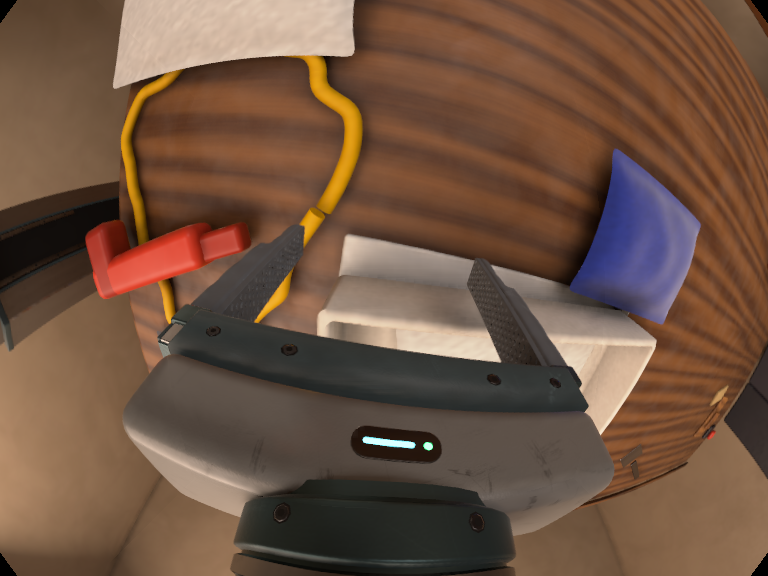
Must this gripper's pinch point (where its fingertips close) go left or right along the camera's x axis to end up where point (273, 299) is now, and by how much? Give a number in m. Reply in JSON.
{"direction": "left", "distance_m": 0.116}

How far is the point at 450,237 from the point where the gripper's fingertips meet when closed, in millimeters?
85

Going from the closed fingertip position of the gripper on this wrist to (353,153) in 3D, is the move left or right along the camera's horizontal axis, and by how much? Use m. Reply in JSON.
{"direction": "left", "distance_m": 0.030}

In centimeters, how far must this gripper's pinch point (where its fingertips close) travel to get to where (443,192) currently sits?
9.0

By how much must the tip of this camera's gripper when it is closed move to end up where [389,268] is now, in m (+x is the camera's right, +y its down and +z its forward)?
(0.002, 0.006, 0.060)

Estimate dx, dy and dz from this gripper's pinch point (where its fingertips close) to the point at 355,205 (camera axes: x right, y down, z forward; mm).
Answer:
(-30, -52, 46)

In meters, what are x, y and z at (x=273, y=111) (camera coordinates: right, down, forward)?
(-0.106, -0.169, 0.218)

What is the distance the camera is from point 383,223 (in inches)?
10.19

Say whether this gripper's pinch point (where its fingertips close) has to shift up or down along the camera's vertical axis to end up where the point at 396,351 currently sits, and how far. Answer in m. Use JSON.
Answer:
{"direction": "down", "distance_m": 0.043}

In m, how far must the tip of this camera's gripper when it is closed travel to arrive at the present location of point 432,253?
0.069

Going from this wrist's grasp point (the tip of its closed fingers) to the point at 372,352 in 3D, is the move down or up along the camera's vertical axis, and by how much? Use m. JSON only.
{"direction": "down", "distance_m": 0.042}

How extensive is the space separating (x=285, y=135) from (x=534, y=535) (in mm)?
2899

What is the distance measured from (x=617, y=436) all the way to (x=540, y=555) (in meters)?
2.186

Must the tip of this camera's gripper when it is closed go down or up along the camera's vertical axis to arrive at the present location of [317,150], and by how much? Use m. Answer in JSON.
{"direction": "up", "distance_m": 0.103}

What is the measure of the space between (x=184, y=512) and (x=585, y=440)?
2452 mm

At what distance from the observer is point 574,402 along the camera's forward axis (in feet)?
0.226

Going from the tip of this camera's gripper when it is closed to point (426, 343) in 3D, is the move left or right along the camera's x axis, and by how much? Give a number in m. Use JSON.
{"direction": "right", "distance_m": 0.040}

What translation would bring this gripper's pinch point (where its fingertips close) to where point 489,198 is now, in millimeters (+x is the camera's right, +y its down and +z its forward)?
(97, -61, 38)

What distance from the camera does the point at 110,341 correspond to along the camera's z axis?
3.295 ft

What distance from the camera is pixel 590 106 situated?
19.6 cm
